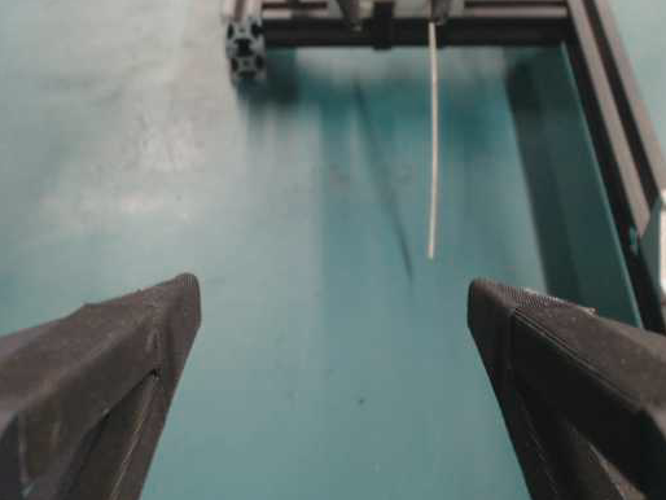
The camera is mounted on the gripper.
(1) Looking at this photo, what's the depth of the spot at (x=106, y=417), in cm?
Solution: 13.4 centimeters
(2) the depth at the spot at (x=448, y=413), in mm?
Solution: 297 millimeters
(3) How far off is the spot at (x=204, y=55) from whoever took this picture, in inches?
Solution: 17.3 inches
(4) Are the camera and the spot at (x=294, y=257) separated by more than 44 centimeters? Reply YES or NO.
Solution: NO
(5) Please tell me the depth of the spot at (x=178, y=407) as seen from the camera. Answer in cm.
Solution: 30.0 centimeters
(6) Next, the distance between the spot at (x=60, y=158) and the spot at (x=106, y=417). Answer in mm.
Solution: 280 millimeters
